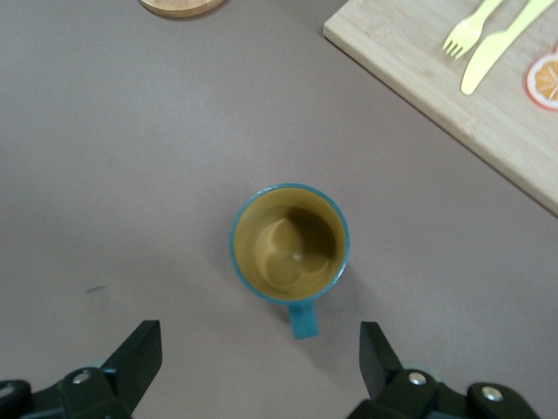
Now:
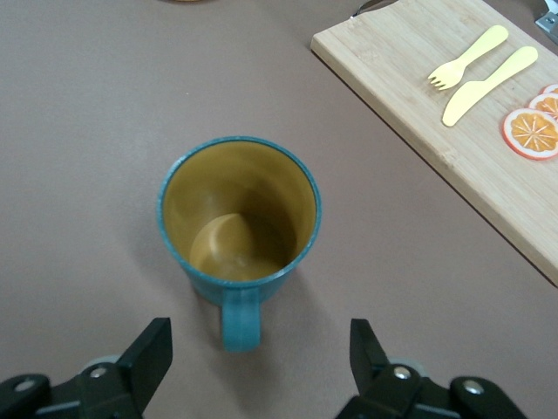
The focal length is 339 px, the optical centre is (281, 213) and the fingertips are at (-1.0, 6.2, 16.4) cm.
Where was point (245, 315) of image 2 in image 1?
[306, 318]
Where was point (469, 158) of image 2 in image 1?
[490, 124]
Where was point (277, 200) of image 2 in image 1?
[314, 211]
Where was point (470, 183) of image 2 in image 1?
[491, 151]
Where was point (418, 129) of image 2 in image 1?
[436, 105]
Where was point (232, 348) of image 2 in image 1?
[299, 338]
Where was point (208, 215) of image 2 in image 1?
[263, 226]
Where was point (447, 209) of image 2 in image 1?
[471, 178]
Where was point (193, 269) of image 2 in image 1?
[259, 290]
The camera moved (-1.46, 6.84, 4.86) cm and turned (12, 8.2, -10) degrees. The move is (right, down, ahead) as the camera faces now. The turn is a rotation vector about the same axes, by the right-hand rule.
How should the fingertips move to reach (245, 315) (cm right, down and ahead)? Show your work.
In image 1: (306, 318)
Lens distortion: small
With the camera's turn undone = (306, 318) rotated by (-12, -8.2, 10) degrees = (230, 402)
Parallax in y = 402 - 315 = 87 px
Pixels from centre = 402 - 213 = 189 px
Depth = (focal length * move down - pixels from centre * move ahead) / parallax = (339 * 6.84 - 189 * 4.86) / 87 = (2318.76 - 918.54) / 87 = 1400.22 / 87 = 16.1 cm
Right of the camera = (x - centre x) * depth / focal length = (245 - 281) * 16.1 / 339 = -1.7 cm
Down from the camera = (y - centre y) * depth / focal length = (315 - 213) * 16.1 / 339 = 4.8 cm
Offset = (right, down, depth) - fingertips = (-1.7, 4.8, 16.1) - (-1.0, 6.2, 16.4) = (-0.7, -1.4, -0.3) cm
Between the fingers? maybe
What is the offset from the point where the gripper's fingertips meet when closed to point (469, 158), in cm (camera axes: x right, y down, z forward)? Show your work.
In image 1: (490, 124)
Lens distortion: small
With the camera's turn undone = (490, 124) rotated by (-12, -8.2, 10) degrees = (430, 230)
Parallax in y = 230 - 158 = 72 px
Pixels from centre = 230 - 213 = 17 px
Depth = (focal length * move down - pixels from centre * move ahead) / parallax = (339 * 6.84 - 17 * 4.86) / 72 = (2318.76 - 82.62) / 72 = 2236.14 / 72 = 31.1 cm
Right of the camera ~ 17.4 cm
Down from the camera ~ -5.1 cm
Offset = (right, down, depth) - fingertips = (17.4, -5.1, 31.1) - (-1.0, 6.2, 16.4) = (18.4, -11.3, 14.7) cm
Between the fingers? no
